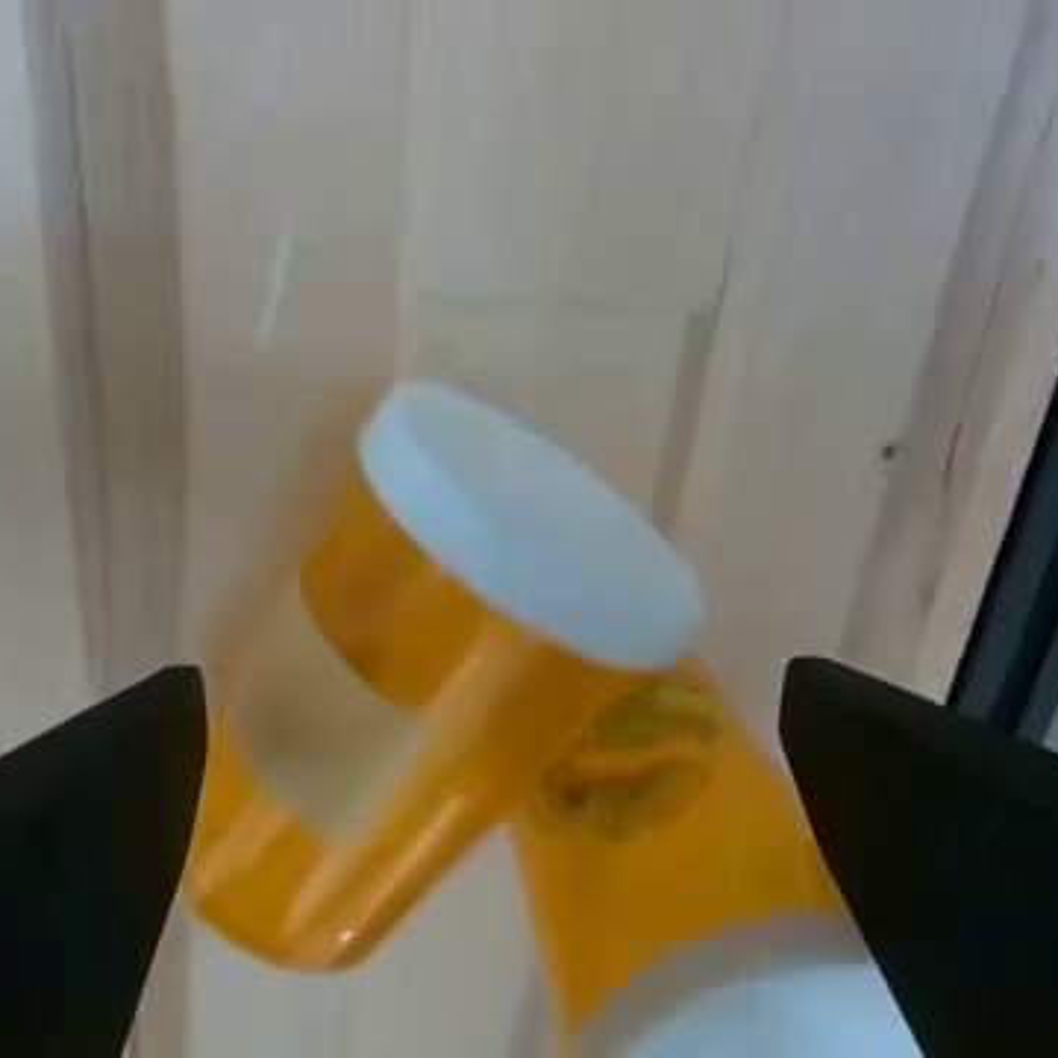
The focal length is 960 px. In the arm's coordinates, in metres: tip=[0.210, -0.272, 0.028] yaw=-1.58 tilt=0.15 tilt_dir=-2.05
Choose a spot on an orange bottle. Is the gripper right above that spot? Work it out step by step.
Orange bottle: at (368, 733)
Going straight down, the gripper lands at: (490, 704)
Error right in the image ≈ -0.015 m
Error up in the image ≈ 0.000 m
Image right, in the arm's axes = (cos(yaw), sin(yaw)) = (cos(-1.58), sin(-1.58)) = (-0.009, -1.000)
Image up, in the arm's axes = (-sin(yaw), cos(yaw)) = (1.000, -0.009)
Move = error right × image right + error up × image up = -0.015 × (-0.009, -1.000) + 0.000 × (1.000, -0.009) = (0.000, 0.015) m
Goal = tip + move = (0.210, -0.272) + (0.000, 0.015) = (0.210, -0.257) m
Distance to move = √(0.000² + 0.015²) = 0.015 m
Lined up (within 0.02 m)? 0.015 < 0.02, so yes
